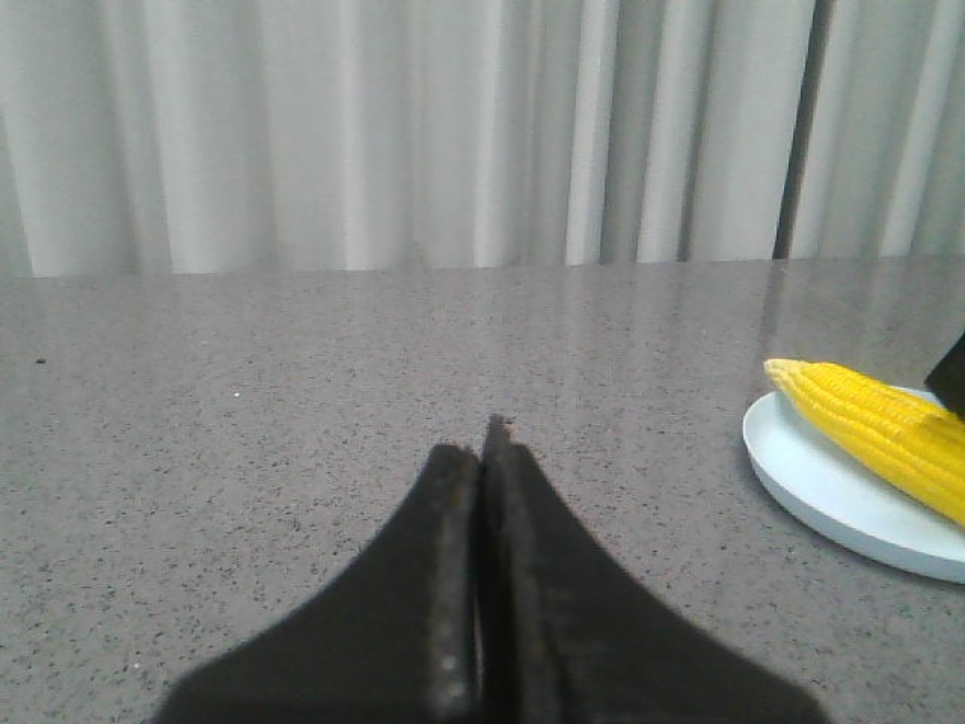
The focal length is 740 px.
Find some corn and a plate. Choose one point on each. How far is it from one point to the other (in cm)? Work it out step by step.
Corn: at (906, 438), depth ~ 39.2 cm
Plate: at (825, 489), depth ~ 41.0 cm
Difference across the image ~ 4.6 cm
Depth difference = 41.0 - 39.2 = 1.8 cm
Straight-line distance = sqrt(difference across the image**2 + depth difference**2) = sqrt(4.6**2 + 1.8**2) = 4.9 cm
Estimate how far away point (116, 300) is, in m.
0.688
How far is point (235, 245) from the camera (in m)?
0.761
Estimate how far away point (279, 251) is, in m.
0.783
